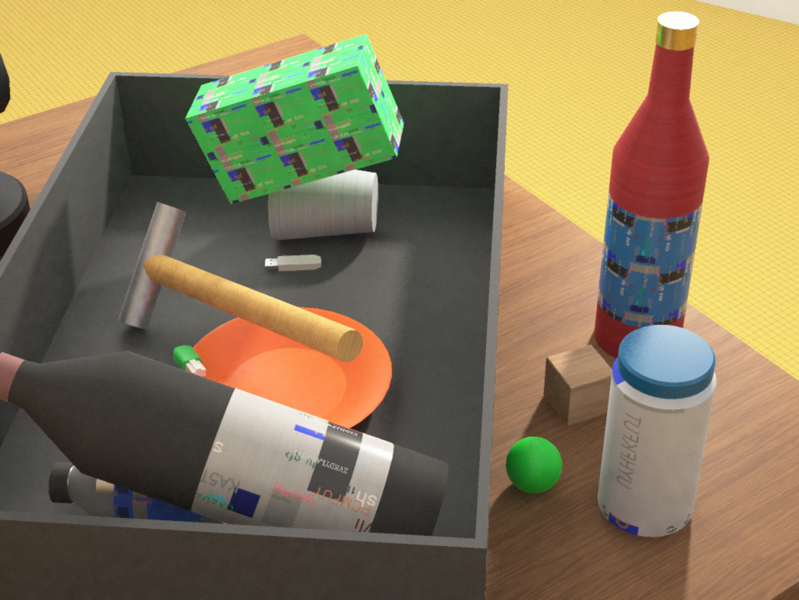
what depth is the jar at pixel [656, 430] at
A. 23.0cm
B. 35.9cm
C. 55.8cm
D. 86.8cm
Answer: D. 86.8cm
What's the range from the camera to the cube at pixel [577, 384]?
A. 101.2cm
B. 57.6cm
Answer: A. 101.2cm
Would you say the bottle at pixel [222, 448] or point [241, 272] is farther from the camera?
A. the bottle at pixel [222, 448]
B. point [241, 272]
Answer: B. point [241, 272]
